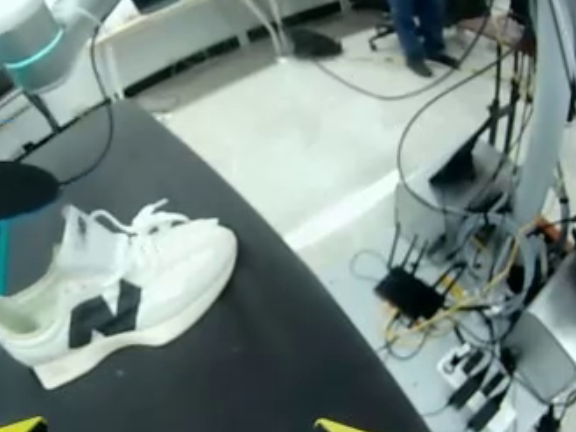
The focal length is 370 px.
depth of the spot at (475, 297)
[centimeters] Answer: 97.3 centimeters
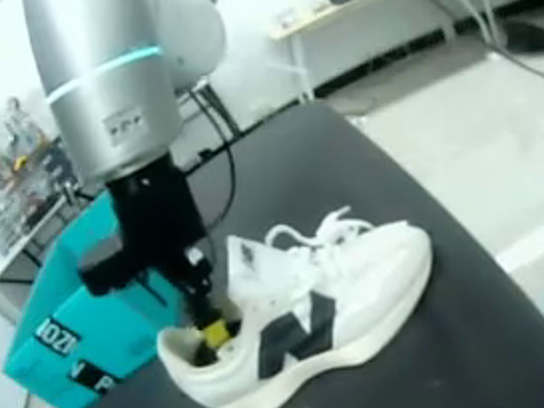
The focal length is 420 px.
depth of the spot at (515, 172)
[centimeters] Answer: 156.9 centimeters
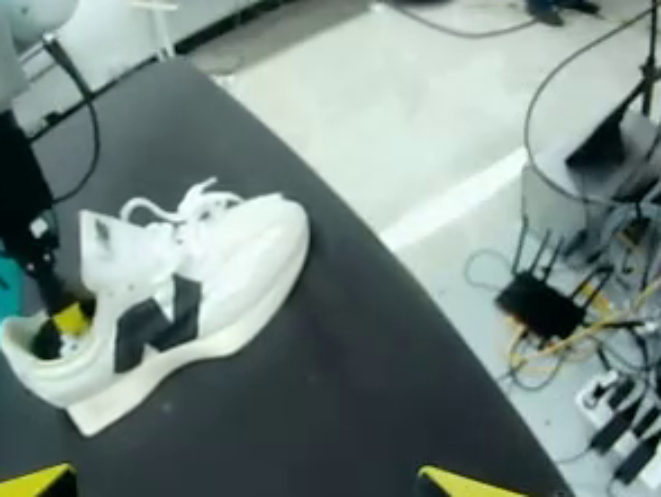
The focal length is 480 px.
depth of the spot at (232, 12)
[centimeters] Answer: 307.1 centimeters
